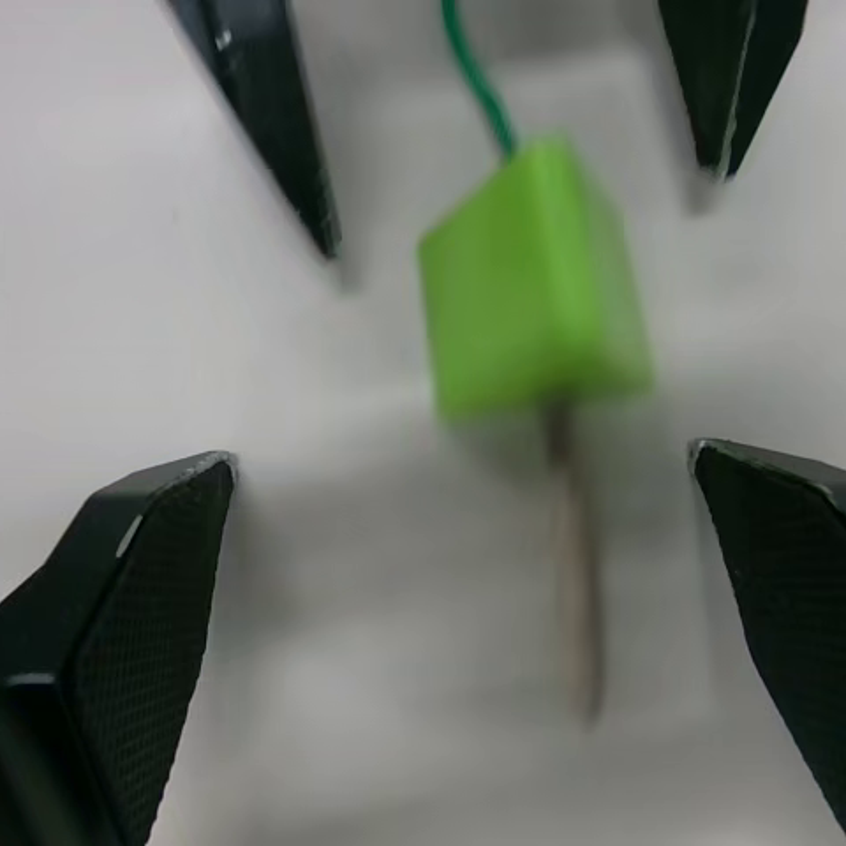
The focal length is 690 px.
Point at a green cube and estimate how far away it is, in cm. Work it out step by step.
Pixel: (533, 312)
Opposite edges: (512, 159), (546, 400)
Size in the image = √((546 − 512)² + (400 − 159)²) = 243 px
Physical size ≈ 3.1 cm
Distance from the camera = focal length × physical size ÷ size in the image = 690 × 3.1 ÷ 243 = 8.8 cm
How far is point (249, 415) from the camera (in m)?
0.107
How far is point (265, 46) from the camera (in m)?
0.086
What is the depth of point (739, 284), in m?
0.108
